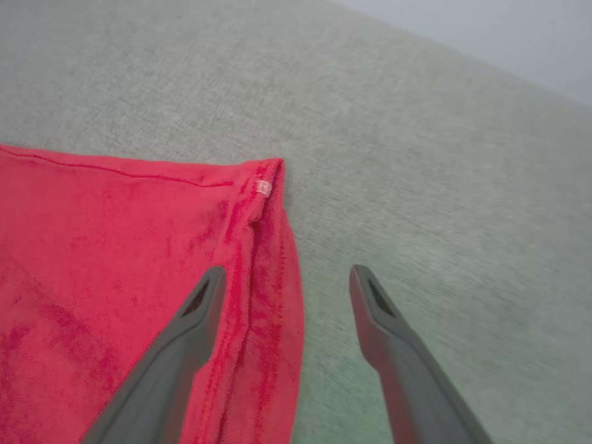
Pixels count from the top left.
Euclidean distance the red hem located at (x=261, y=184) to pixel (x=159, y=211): 0.059m
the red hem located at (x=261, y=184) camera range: 0.169m
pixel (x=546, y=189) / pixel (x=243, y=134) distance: 0.191m
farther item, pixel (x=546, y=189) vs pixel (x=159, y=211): Pixel (x=546, y=189)
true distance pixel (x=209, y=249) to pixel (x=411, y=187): 0.124m
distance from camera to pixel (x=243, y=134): 0.192m
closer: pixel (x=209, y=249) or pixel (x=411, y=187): Pixel (x=209, y=249)
